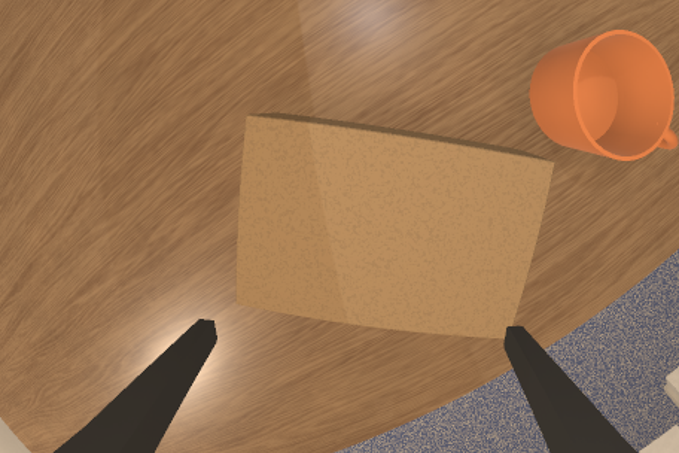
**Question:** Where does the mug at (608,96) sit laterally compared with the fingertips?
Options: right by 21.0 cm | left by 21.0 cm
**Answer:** right by 21.0 cm

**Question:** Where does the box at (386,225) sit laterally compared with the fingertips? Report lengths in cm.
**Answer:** right by 1.2 cm

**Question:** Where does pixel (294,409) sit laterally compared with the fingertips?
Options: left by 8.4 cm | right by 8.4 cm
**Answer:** left by 8.4 cm

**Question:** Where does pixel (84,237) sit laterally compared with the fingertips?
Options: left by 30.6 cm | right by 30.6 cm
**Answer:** left by 30.6 cm

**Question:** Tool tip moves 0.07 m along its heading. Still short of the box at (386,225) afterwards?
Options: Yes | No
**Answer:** Yes

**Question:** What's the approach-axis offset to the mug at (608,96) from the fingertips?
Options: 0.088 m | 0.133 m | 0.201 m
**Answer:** 0.201 m

